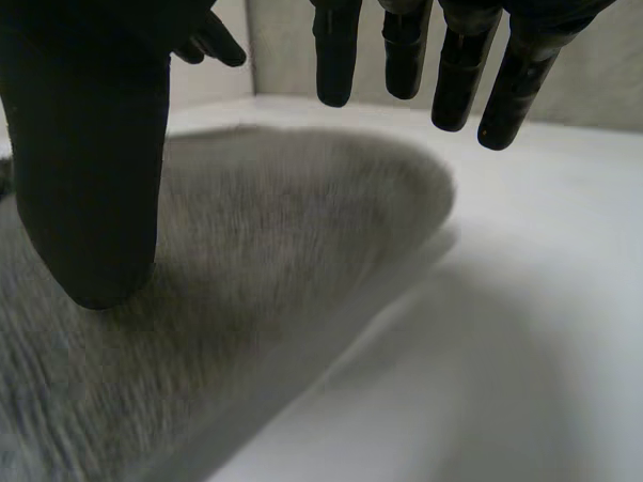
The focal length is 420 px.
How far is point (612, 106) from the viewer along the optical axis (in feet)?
1.712

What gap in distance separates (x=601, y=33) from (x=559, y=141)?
0.453ft

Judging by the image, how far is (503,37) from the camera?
57.4cm

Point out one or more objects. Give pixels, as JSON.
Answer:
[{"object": "towel", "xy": [250, 266]}]

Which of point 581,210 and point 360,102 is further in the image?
point 360,102

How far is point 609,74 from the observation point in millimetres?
513

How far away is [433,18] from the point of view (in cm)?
62.9

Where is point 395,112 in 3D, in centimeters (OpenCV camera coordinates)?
(12.1, -21.0, 68.9)

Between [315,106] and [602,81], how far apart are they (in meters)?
0.439

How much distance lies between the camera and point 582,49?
521 millimetres

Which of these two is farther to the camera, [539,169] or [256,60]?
[256,60]

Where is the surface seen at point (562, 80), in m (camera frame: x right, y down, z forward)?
(0.315, -0.210, 0.547)

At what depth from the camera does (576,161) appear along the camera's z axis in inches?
17.91

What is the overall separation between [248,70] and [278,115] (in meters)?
0.265

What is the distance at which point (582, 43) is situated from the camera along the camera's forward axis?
51.9 cm

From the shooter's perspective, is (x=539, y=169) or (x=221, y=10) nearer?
(x=539, y=169)

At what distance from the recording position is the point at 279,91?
0.882 metres

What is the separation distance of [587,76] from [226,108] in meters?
0.568
